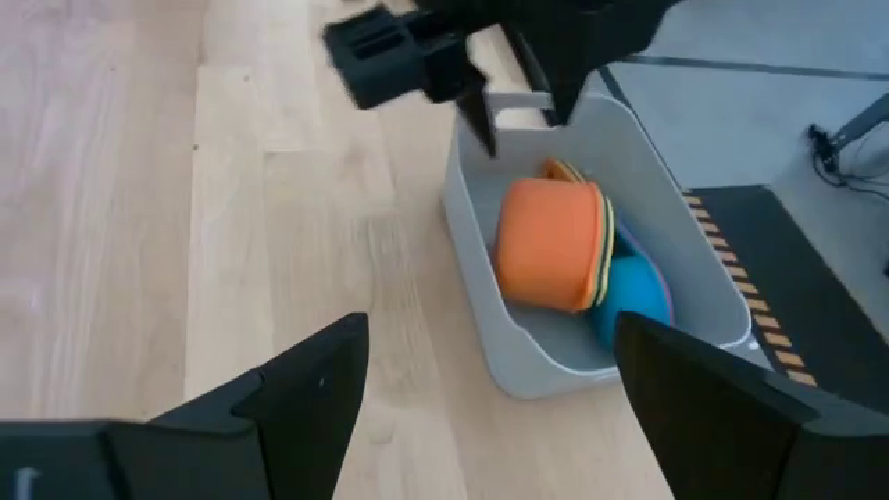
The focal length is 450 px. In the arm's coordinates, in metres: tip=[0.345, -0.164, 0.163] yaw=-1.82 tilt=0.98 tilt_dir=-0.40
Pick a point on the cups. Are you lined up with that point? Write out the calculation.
Cups: at (556, 250)
Where the gripper would land if it went straight down: (397, 460)
Offset right in the image ≈ 0.075 m
Offset up in the image ≈ 0.100 m
Image right, in the arm's axes = (cos(yaw), sin(yaw)) = (cos(-1.82), sin(-1.82)) = (-0.247, -0.969)
Image up, in the arm's axes = (-sin(yaw), cos(yaw)) = (0.969, -0.247)
Move = offset right × image right + offset up × image up = 0.075 × (-0.247, -0.969) + 0.100 × (0.969, -0.247) = (0.078, -0.097) m
New position = tip + move = (0.345, -0.164) + (0.078, -0.097) = (0.423, -0.261) m
Length of the move = √(0.078² + (-0.097)²) = 0.124 m
Lined up (within 0.02 m)? 0.124 ≥ 0.02, so no
